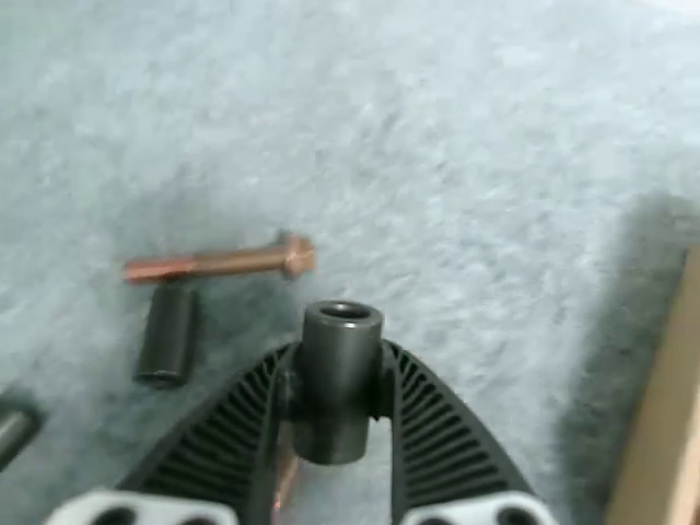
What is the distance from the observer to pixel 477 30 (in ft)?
0.99

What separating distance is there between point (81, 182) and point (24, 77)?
0.08 metres

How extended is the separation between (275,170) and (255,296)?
0.07 meters

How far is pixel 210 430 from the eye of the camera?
0.299 ft

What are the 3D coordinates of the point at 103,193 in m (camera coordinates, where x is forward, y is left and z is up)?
(0.220, 0.116, 0.031)

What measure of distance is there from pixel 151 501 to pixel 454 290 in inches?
6.05

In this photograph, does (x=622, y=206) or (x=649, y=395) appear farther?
(x=622, y=206)

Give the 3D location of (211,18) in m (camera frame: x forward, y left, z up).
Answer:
(0.290, 0.089, 0.144)

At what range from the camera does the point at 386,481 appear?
167mm

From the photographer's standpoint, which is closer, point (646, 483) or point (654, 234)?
point (646, 483)

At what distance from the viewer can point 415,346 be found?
19.3 cm

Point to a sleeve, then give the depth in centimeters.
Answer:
(341,334), 11.6 centimeters

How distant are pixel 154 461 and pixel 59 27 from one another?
0.29 meters

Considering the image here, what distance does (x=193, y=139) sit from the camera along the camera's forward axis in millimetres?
240

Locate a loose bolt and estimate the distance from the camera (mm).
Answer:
[220,264], 194 mm

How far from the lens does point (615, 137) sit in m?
0.26

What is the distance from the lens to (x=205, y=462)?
0.274ft

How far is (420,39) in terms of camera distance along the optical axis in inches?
11.57

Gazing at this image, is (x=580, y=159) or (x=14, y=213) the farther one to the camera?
(x=580, y=159)
